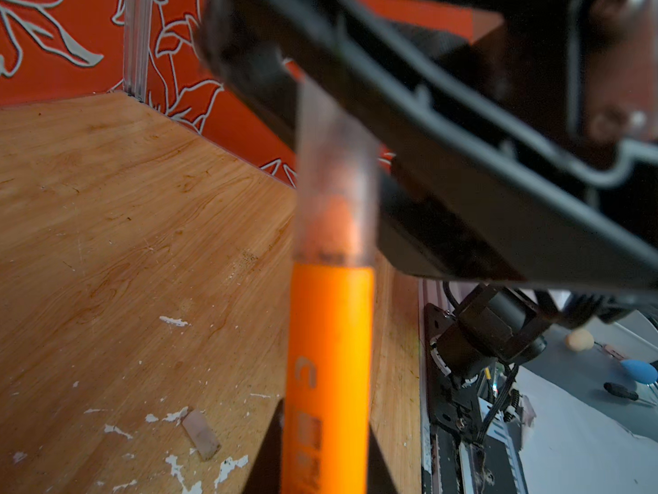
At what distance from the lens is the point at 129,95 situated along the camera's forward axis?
0.664 m

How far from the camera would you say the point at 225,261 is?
40.2 centimetres

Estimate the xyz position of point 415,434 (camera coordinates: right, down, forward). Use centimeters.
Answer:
(9.5, 19.4, 34.6)

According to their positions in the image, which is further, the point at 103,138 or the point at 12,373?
the point at 103,138

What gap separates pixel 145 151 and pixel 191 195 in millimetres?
128

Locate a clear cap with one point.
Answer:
[334, 169]

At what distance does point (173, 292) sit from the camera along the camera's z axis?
33.4 cm

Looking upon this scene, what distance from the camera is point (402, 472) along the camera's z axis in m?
0.308

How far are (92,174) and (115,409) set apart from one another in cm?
32.3

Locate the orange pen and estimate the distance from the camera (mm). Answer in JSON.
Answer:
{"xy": [327, 378], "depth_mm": 50}

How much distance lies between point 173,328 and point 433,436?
12.35 inches

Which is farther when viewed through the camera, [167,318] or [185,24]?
[185,24]

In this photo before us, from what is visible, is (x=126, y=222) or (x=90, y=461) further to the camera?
(x=126, y=222)

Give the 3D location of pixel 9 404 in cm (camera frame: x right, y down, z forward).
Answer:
(-23.7, 10.9, 21.1)

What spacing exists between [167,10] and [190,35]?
62 millimetres

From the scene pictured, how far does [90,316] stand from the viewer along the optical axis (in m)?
0.277

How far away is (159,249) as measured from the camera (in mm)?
367

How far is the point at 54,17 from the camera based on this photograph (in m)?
0.464

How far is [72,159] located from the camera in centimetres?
41.0
